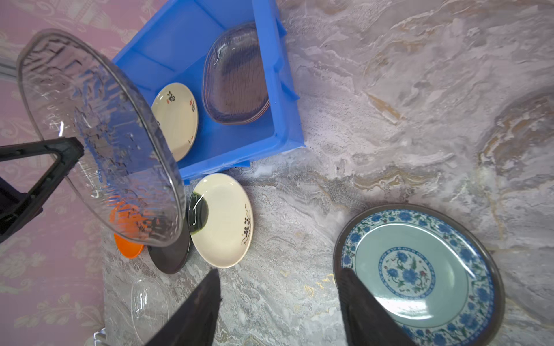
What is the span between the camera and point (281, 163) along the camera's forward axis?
0.302 metres

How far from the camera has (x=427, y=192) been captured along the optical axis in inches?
8.50

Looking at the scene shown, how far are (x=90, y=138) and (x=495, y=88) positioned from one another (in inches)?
14.83

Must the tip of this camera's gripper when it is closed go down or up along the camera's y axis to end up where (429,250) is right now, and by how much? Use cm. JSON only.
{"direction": "down", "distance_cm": 3.1}

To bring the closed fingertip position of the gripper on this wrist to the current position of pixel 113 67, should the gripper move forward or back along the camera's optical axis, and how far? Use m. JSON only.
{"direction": "forward", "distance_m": 0.026}

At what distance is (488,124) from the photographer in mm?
193

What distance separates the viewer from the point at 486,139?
194 mm

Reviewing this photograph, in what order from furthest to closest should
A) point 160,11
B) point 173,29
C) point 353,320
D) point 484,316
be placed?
point 173,29 → point 160,11 → point 484,316 → point 353,320

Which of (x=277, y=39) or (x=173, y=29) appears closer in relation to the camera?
(x=277, y=39)

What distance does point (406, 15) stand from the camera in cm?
22.8

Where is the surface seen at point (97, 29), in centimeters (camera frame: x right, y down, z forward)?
(-43.3, -31.6, 46.8)

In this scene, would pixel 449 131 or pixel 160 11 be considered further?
pixel 160 11

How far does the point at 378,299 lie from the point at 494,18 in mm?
305

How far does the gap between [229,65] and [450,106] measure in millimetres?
300

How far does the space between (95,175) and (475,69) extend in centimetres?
38.7

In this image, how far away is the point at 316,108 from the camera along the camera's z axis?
0.277 meters

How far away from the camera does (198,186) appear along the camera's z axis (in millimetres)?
359

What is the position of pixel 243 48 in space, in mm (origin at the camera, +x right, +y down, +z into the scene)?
(-52, -174, 300)

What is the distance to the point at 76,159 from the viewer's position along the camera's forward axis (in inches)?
6.79

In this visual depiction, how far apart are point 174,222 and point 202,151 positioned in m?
0.246

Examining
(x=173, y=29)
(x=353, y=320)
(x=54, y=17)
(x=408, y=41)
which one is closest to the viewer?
(x=353, y=320)

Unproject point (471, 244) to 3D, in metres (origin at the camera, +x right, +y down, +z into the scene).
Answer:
(0.188, 0.068, 0.188)

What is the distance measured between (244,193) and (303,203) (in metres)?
0.096

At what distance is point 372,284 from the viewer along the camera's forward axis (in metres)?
0.238

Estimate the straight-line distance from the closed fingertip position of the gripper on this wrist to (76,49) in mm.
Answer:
179

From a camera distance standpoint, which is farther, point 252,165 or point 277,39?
point 252,165

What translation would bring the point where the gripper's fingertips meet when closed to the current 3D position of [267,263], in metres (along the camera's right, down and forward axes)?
(-0.016, 0.089, 0.215)
